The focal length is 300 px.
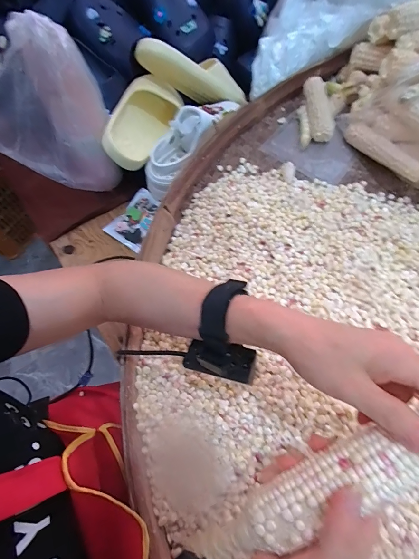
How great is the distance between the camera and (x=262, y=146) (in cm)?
59.1

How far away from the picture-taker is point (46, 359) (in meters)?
1.07

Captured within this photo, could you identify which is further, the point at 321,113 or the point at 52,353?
the point at 52,353

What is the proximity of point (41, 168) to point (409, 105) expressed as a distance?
1.984ft

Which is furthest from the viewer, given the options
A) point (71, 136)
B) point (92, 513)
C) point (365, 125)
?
point (365, 125)

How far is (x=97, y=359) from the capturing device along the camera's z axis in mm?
1089

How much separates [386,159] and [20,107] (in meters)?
0.58

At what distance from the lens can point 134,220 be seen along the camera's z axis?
54.9cm

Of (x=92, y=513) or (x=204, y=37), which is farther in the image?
(x=204, y=37)

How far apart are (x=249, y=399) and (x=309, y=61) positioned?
631 millimetres

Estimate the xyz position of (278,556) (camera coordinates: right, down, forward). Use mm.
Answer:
(48, 193, 196)

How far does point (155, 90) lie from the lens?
1.879 feet

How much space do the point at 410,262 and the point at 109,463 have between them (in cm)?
51.5

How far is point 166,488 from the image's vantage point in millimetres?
331

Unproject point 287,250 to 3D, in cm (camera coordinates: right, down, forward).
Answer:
(12.2, -4.2, 46.9)

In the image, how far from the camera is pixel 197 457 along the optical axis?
0.34 metres

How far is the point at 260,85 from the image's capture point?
0.65 meters

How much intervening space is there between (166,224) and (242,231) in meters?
0.12

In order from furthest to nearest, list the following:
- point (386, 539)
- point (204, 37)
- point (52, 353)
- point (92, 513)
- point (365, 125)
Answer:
point (52, 353) > point (204, 37) > point (365, 125) > point (386, 539) > point (92, 513)

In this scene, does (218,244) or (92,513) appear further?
(218,244)

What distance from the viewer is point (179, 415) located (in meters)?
0.36

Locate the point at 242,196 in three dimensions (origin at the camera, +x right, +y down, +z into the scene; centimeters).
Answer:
(5.5, -13.6, 50.9)

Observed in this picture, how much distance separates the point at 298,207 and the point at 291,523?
1.426 feet
